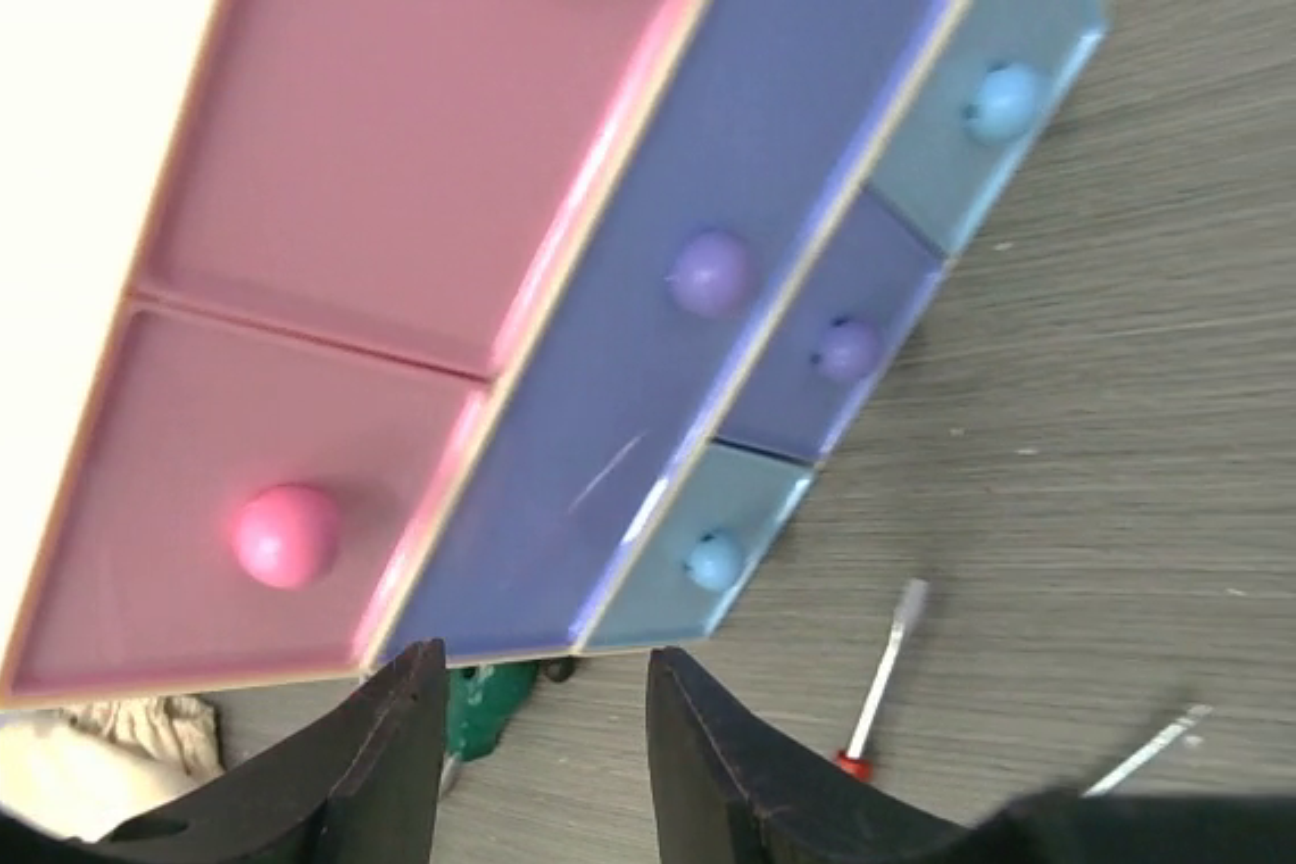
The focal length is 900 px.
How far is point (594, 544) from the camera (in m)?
0.243
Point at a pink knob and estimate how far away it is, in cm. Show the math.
Location: (287, 528)
Edge pixels: (233, 536), (337, 536)
Apparent size = 337 - 233 = 104 px
Real size ~ 1.8 cm
Depth = focal length * real size / apparent size = 900 * 1.8 / 104 = 15.6 cm
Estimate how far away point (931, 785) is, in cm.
28.1
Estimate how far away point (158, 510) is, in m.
0.148
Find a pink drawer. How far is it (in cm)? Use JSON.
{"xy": [389, 160], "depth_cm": 13.8}
